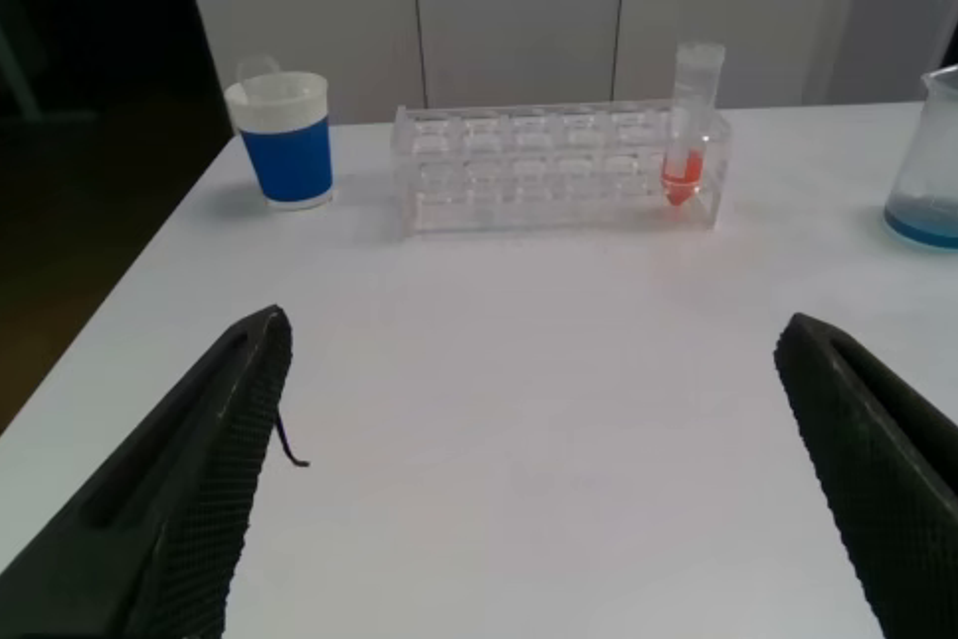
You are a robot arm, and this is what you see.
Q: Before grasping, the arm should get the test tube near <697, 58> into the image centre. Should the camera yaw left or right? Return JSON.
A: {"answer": "right"}
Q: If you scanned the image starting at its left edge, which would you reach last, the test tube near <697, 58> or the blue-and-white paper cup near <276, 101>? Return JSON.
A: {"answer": "the test tube"}
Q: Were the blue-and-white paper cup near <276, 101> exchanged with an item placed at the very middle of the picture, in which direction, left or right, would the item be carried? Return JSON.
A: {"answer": "left"}
